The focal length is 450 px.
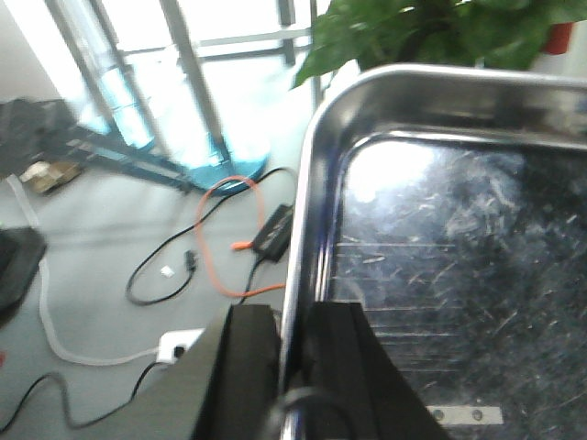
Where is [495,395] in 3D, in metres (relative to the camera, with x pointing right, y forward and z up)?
(0.060, 0.130, -0.056)

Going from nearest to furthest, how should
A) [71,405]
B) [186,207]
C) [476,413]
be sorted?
[476,413] < [71,405] < [186,207]

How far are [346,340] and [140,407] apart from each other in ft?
0.131

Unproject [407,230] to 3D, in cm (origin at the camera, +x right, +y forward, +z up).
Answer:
(3.9, 14.1, -1.0)

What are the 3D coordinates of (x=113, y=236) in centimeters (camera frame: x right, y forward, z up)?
(-54.5, 147.1, -12.5)

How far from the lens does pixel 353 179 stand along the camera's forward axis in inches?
5.78

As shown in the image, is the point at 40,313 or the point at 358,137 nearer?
the point at 358,137

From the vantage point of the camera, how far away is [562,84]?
0.165 m

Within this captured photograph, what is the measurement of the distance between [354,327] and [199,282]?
3.971ft

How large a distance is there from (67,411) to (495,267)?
122.4 centimetres

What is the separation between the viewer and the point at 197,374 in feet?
0.271

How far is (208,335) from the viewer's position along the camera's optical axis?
0.320 feet

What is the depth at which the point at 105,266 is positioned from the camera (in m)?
1.377

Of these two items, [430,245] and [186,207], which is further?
[186,207]

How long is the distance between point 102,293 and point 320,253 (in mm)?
1310

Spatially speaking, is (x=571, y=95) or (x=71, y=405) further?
(x=71, y=405)

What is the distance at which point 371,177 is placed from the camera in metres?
0.147

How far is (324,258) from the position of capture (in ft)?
0.454

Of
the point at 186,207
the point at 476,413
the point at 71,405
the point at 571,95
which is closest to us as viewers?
the point at 476,413

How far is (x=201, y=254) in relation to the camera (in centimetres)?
133.5

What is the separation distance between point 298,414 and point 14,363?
1405 mm

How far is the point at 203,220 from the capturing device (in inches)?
56.04

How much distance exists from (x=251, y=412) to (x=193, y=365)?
14 mm
